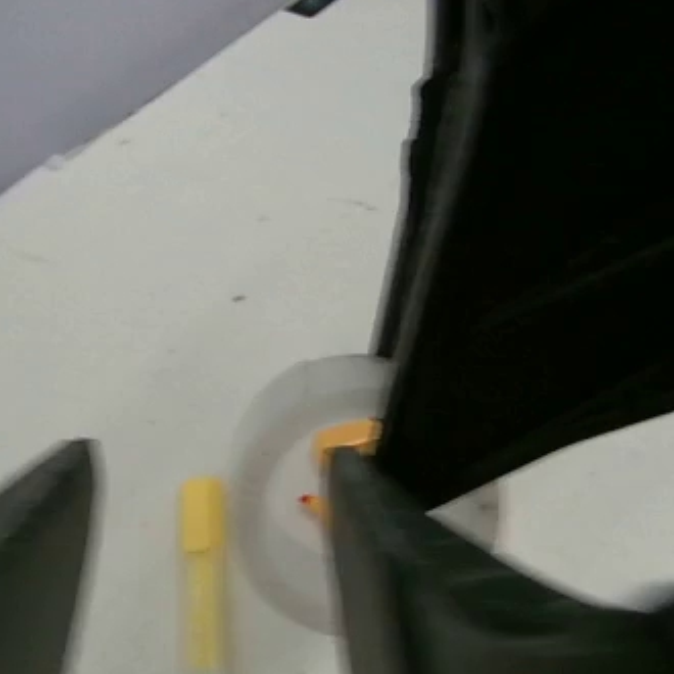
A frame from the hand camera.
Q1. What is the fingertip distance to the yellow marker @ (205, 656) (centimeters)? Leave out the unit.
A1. 25.0

